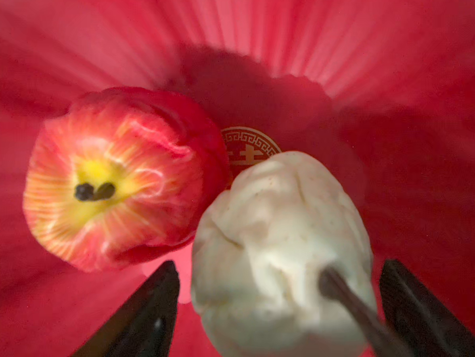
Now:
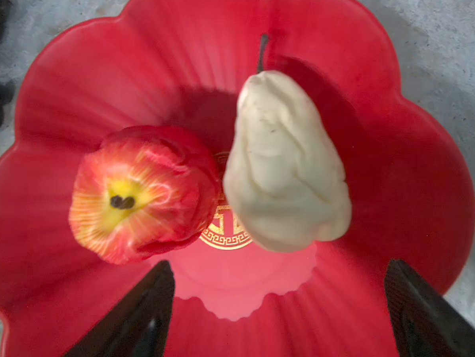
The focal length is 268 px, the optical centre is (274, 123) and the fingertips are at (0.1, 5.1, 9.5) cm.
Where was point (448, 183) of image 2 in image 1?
out of view
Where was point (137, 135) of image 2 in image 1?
[121, 98]
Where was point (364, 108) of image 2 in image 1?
[429, 70]
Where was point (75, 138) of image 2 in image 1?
[39, 101]
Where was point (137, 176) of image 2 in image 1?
[119, 157]
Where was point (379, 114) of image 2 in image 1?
[449, 79]
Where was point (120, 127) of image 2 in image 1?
[99, 88]
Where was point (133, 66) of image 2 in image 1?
[116, 10]
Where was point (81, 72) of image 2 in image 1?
[47, 13]
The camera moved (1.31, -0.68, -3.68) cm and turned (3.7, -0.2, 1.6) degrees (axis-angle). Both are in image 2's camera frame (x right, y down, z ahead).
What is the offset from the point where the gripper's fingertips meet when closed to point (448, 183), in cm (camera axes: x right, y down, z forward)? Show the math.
In image 1: out of view, so can't triangulate
Depth ≈ 12.7 cm
Right of the camera ≈ 8.2 cm
Down from the camera ≈ 2.7 cm
Offset = (right, down, depth) - fingertips = (8.2, 2.7, 12.7) - (0.1, 5.1, 9.5) = (8.1, -2.4, 3.2) cm
Between the fingers? no
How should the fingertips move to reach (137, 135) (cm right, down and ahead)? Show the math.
In image 1: (121, 98)
Lens distortion: small
With the camera's turn undone = (121, 98) rotated by (-3.7, 0.2, -1.6) degrees = (122, 120)
Parallax in x = 122 - 137 = -15 px
Pixels from centre = 122 - 274 = -152 px
Depth = (focal length · move right - pixels from centre · move ahead) / parallax = (268 · 1.31 - (-152) · (-3.68)) / (-15) = (351.08 - 559.36) / (-15) = -208.28 / (-15) = 13.9 cm
Right of the camera = (x - centre x) · depth / focal length = (137 - 274) · 13.9 / 268 = -7.1 cm
Down from the camera = (y - centre y) · depth / focal length = (135 - 123) · 13.9 / 268 = 0.6 cm
Offset = (right, down, depth) - fingertips = (-7.1, 0.6, 13.9) - (0.1, 5.1, 9.5) = (-7.2, -4.5, 4.4) cm
Between the fingers? no
